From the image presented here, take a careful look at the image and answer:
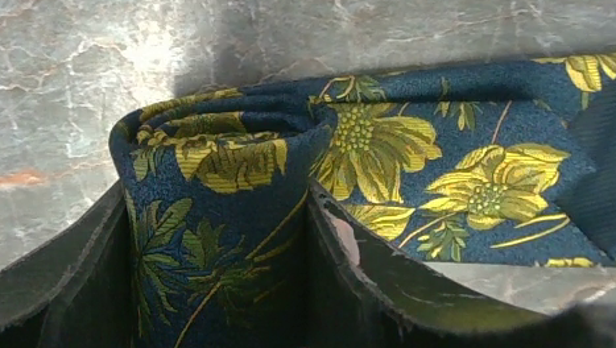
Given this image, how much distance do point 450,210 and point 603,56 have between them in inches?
2.60

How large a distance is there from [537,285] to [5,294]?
180 mm

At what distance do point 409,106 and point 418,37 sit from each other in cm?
2.3

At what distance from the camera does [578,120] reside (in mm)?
186

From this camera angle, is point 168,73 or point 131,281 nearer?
point 131,281

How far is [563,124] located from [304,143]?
0.347 feet

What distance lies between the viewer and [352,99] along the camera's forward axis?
0.179 m

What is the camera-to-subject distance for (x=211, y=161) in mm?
103

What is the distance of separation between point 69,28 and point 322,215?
11.1 cm

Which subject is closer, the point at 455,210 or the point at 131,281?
the point at 131,281

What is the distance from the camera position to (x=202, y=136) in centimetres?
12.0

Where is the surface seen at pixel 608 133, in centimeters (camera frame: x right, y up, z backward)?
(9.1, 1.3, -18.9)

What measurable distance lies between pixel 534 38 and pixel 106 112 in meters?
0.139

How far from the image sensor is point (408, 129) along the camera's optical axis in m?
0.180

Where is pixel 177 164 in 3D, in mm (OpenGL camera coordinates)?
(-24, 2, -103)

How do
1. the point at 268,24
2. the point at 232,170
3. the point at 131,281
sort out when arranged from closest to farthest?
the point at 232,170, the point at 131,281, the point at 268,24

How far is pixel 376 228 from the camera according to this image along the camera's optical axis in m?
0.188

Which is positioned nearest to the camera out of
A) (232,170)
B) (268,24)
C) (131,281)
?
(232,170)

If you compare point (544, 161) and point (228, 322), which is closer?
point (228, 322)

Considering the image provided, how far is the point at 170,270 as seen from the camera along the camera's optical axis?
0.360ft

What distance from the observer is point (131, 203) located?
0.112 m

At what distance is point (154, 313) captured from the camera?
0.114 m

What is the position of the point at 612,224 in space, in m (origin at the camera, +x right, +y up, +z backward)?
(0.095, -0.015, -0.197)
